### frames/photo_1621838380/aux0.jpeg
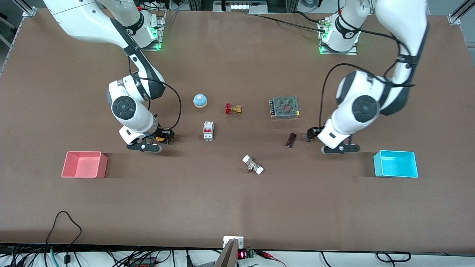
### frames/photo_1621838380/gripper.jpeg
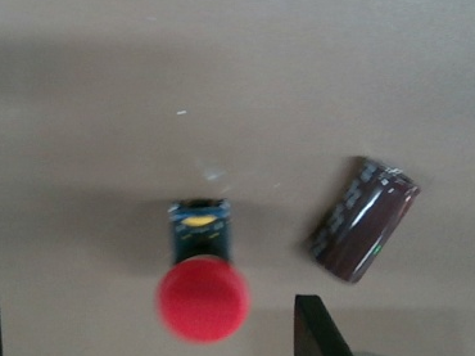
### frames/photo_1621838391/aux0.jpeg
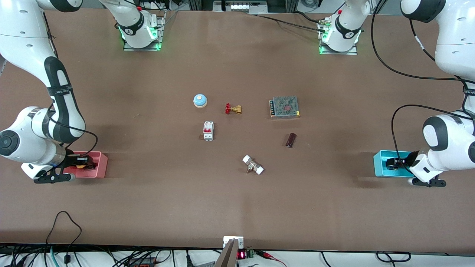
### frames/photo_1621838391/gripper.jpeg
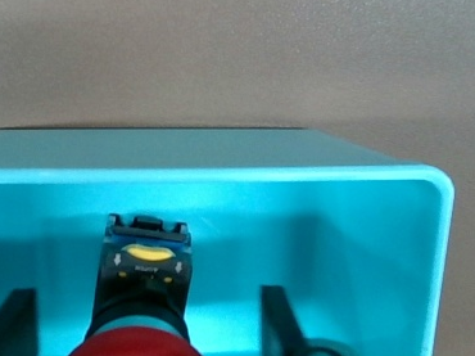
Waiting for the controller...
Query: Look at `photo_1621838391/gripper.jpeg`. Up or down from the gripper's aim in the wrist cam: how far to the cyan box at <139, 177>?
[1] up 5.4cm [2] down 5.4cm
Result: [1]
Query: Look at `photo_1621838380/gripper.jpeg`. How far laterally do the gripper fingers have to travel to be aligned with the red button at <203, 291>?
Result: Right 1.9cm
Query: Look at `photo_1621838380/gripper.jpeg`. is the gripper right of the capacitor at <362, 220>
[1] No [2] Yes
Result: [1]
